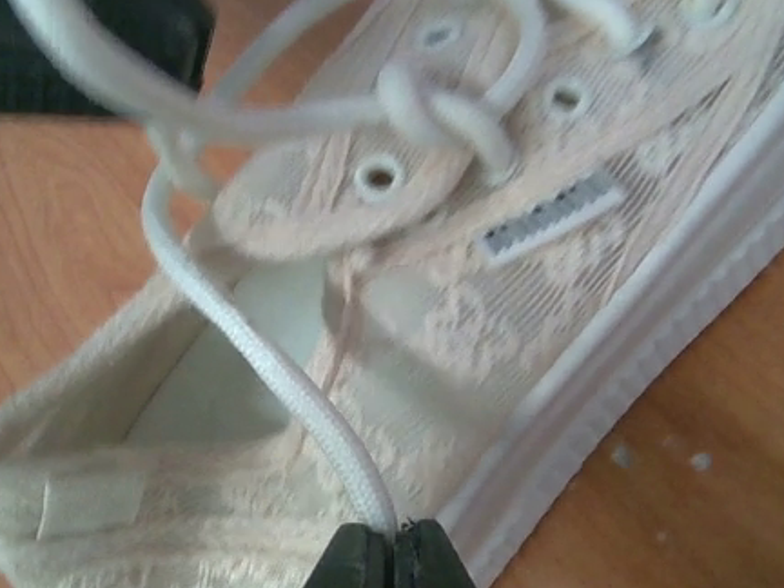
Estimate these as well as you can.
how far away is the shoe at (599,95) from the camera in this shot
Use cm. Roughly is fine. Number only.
12

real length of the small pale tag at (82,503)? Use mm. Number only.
15

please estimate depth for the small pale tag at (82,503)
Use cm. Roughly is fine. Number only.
12

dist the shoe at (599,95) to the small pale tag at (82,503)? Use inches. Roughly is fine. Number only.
4

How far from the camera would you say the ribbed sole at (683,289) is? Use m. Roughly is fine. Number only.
0.13

